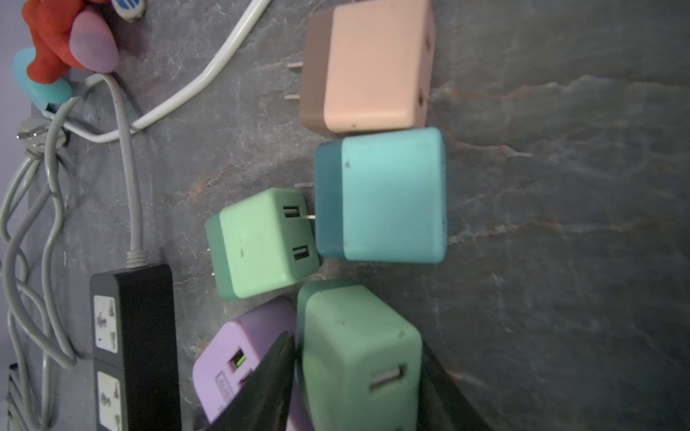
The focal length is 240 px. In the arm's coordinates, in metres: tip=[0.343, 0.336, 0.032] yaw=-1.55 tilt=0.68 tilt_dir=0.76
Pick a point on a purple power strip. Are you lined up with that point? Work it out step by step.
Purple power strip: at (231, 358)
Spot straight below the gripper: (345, 346)
Error right in the picture ≈ -0.051 m
Error up in the picture ≈ -0.013 m
Picture right, in the arm's axes = (cos(yaw), sin(yaw)) = (cos(-1.55), sin(-1.55)) = (0.021, -1.000)
Picture up, in the arm's axes = (-sin(yaw), cos(yaw)) = (1.000, 0.021)
Move = error right × picture right + error up × picture up = -0.051 × (0.021, -1.000) + (-0.013) × (1.000, 0.021) = (-0.014, 0.051) m
Target = tip + move = (0.343, 0.336) + (-0.014, 0.051) = (0.329, 0.387) m
Length of the move = √((-0.014)² + 0.051²) = 0.053 m
Lined up (within 0.02 m)? 0.053 ≥ 0.02, so no
